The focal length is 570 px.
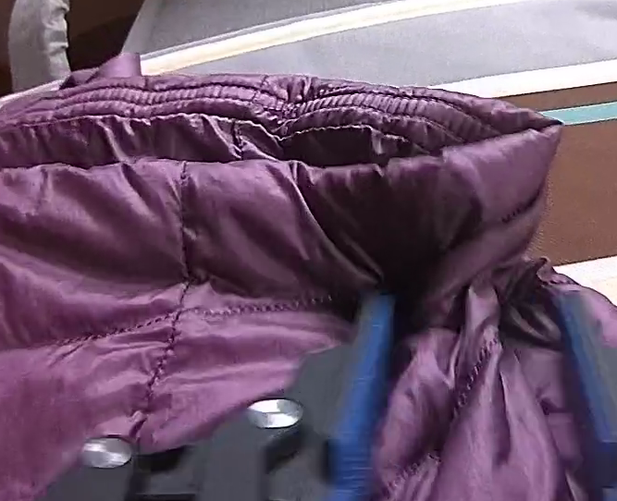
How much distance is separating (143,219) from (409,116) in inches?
2.69

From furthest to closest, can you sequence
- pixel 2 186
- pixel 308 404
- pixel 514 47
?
pixel 514 47, pixel 2 186, pixel 308 404

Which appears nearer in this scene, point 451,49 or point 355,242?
point 355,242

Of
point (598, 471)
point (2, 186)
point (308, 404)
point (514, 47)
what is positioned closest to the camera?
point (598, 471)

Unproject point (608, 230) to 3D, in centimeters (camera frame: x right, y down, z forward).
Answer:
(8.2, -0.4, 14.2)

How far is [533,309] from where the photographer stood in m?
0.111

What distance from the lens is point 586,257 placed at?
0.140m

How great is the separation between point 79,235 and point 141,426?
0.168 feet

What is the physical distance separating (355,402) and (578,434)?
0.038 metres

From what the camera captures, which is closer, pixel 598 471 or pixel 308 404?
pixel 598 471

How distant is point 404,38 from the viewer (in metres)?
0.209

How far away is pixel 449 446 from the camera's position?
0.096 meters

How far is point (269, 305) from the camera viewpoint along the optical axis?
5.07 inches

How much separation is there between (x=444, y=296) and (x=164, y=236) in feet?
0.221

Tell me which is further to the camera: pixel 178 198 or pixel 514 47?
pixel 514 47

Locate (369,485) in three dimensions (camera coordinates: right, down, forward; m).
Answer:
(0.008, 0.039, 0.090)

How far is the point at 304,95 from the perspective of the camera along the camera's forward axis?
143 millimetres

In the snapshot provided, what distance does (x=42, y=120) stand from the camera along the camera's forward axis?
0.522 ft

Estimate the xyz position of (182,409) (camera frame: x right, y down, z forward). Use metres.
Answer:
(-0.029, 0.034, 0.120)

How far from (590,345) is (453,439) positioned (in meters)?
0.030

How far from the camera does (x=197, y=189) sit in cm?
13.2

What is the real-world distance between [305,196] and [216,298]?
1.26 inches

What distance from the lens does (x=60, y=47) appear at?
1.694 feet
